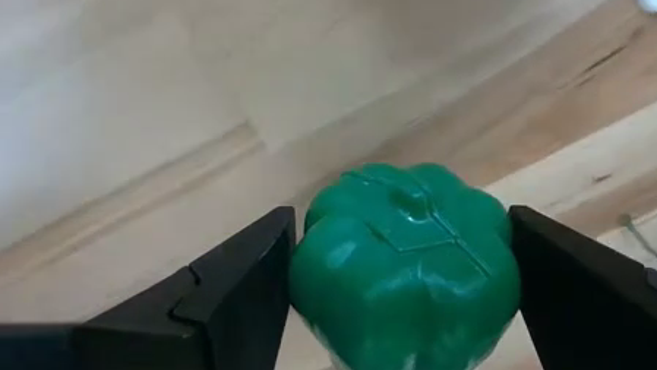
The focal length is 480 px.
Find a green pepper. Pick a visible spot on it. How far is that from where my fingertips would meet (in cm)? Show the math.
Where the fingertips would meet: pixel (409, 232), depth ≈ 11.0 cm
Green pepper: pixel (403, 274), depth ≈ 8.1 cm
Forward = object depth − fingertip depth = 8.1 − 11.0 = -2.9 cm
Right of the fingertips ≈ -0.4 cm
Down from the fingertips ≈ 0.2 cm
Total distance = √(forward² + right² + down²) = √((-2.9)² + (-0.4)² + 0.2²) = 2.9 cm
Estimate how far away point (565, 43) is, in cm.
13.5
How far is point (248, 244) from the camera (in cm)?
8.3
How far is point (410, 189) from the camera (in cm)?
9.3
